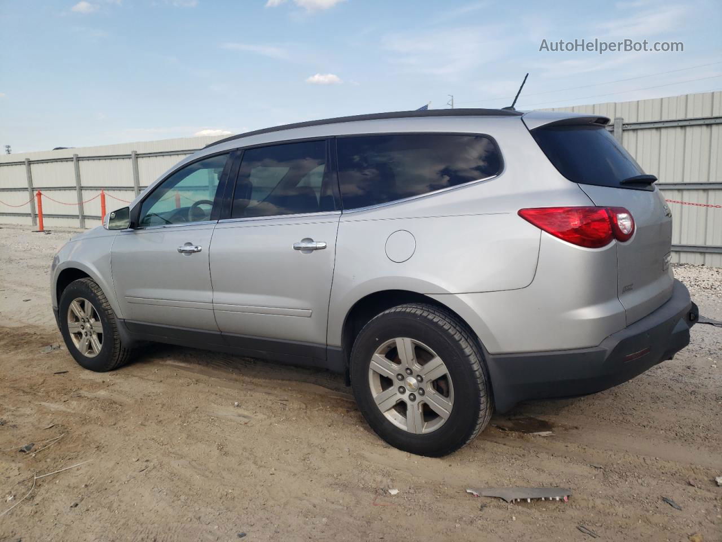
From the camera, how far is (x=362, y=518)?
253cm

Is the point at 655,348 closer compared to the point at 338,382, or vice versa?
the point at 655,348

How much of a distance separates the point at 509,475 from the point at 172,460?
180 cm

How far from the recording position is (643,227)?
2.83 m

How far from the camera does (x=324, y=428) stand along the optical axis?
3.47 metres

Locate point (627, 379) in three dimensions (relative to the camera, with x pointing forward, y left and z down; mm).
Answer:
(2768, -1307, 530)

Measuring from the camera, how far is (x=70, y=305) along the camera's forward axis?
4.75 meters

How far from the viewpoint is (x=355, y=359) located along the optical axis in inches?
124

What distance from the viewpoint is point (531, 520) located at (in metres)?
2.48

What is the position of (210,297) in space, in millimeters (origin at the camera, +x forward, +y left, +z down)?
(3848, 1025, 183)

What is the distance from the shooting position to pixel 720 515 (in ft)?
8.07

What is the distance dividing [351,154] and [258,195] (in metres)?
0.75

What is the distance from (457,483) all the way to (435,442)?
0.23 meters

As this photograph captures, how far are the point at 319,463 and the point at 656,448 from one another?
1.85 meters

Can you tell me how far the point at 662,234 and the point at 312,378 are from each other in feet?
8.62

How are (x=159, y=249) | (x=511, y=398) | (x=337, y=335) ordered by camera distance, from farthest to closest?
(x=159, y=249), (x=337, y=335), (x=511, y=398)

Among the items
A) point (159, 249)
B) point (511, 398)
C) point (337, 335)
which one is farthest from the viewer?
point (159, 249)

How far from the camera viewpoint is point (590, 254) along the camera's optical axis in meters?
2.55

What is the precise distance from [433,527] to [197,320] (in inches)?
88.9

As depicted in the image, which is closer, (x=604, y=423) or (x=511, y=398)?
(x=511, y=398)

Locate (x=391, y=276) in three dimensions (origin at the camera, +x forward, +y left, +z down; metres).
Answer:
(2.96, -0.16, 0.03)

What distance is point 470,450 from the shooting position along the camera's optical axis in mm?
3145

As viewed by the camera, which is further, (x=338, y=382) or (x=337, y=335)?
(x=338, y=382)
